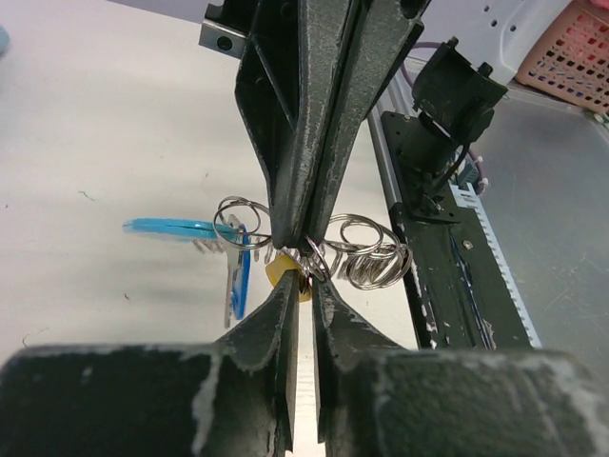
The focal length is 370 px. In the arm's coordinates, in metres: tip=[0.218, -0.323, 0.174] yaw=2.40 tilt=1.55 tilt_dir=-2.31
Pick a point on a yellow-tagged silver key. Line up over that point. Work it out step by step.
Yellow-tagged silver key: at (281, 269)
Going straight down, the gripper lands at: (304, 275)
Error right in the image: about -0.012 m
Error up in the image: about -0.007 m
Image right, in the arm's axes = (cos(yaw), sin(yaw)) = (cos(2.40), sin(2.40)) = (-0.737, 0.675)
Image up, in the arm's axes = (-sin(yaw), cos(yaw)) = (-0.675, -0.737)
Move = error right * image right + error up * image up = -0.012 * (-0.737, 0.675) + (-0.007) * (-0.675, -0.737) = (0.014, -0.003) m
New position = tip + move = (0.218, -0.323) + (0.014, -0.003) = (0.232, -0.326) m
Length of the move = sqrt(0.014^2 + (-0.003)^2) = 0.014 m
Already lined up (within 0.02 m)? 0.014 < 0.02, so yes
